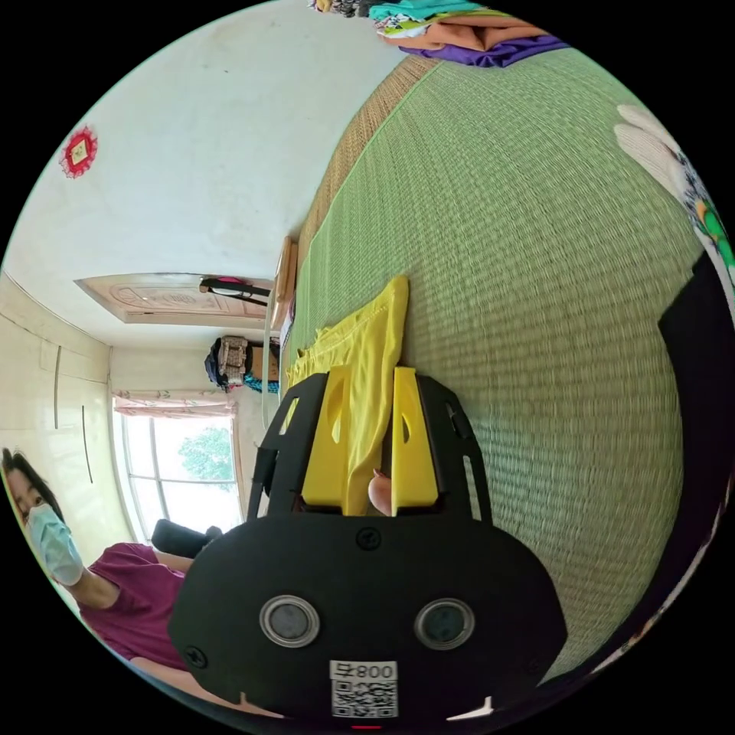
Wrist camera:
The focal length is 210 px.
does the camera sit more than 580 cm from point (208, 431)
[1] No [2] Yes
1

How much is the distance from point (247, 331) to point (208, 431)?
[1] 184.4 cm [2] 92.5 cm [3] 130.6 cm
1

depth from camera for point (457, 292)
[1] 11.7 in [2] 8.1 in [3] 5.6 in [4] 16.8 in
3

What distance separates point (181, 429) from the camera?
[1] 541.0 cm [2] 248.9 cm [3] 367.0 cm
2

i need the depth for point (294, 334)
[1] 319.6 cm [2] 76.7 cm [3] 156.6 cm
2

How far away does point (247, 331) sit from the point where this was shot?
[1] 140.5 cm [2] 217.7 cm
2

